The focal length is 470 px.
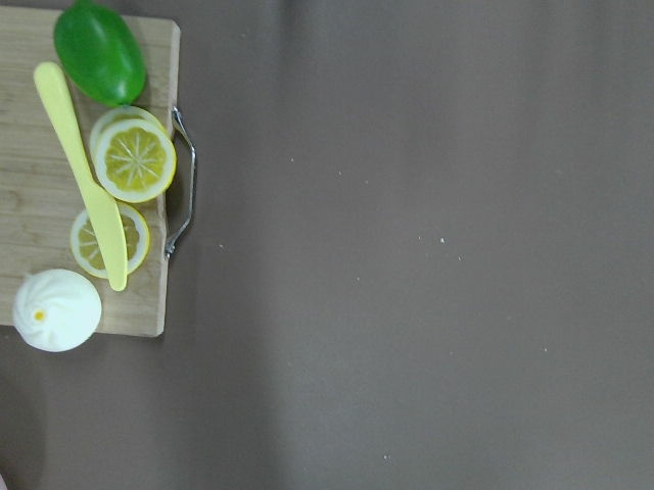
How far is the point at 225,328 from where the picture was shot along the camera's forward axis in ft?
1.246

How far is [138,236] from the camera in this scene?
1.166 feet

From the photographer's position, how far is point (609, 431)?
1.278 feet

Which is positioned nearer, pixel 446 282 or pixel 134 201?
pixel 134 201

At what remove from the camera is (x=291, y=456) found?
0.387 meters

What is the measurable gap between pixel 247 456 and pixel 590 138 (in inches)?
14.83

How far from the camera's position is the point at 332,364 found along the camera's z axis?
15.08 inches

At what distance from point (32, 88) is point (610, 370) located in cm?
50.4

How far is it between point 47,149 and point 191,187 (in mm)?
108

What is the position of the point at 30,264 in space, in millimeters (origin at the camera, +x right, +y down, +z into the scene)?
(-227, 16, 360)

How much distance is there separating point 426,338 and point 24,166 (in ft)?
1.109

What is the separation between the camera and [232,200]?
374mm

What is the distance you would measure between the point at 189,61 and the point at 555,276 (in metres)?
0.336

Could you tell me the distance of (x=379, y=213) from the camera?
37.6cm

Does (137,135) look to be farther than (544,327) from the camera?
No

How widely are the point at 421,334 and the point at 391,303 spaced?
35mm

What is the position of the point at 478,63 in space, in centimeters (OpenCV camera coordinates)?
(11.8, -14.1, 37.0)

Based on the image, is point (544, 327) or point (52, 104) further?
point (544, 327)

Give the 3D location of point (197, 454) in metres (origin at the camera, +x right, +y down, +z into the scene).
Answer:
(-0.106, 0.173, 0.385)

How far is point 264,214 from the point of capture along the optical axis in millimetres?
375

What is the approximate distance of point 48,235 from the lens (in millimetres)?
358
